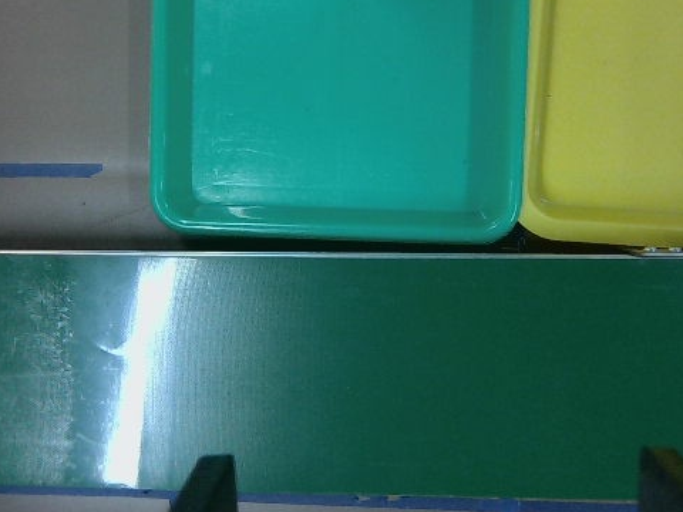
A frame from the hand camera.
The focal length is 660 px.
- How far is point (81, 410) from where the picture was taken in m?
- 0.432 m.
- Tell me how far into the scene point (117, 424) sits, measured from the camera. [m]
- 0.430 m.
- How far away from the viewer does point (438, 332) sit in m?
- 0.403 m.
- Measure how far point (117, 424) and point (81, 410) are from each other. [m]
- 0.024 m.
